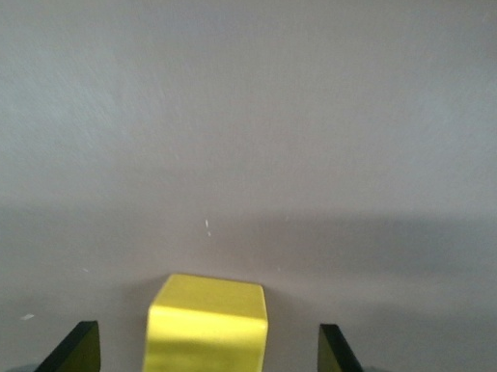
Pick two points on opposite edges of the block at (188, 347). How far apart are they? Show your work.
True size ~ 4.9 cm
Edges: (145, 342), (263, 358)
Apparent size = sqrt((263 - 145)**2 + (358 - 342)**2) = 119 px
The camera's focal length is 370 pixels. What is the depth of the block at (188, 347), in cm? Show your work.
Distance = focal length * true size / apparent size = 370 * 4.9 / 119 = 15.2 cm
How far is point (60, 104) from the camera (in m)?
0.192
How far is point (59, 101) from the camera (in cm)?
19.2
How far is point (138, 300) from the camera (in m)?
0.201
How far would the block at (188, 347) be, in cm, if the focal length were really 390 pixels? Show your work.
Distance = focal length * true size / apparent size = 390 * 4.9 / 119 = 16.1 cm
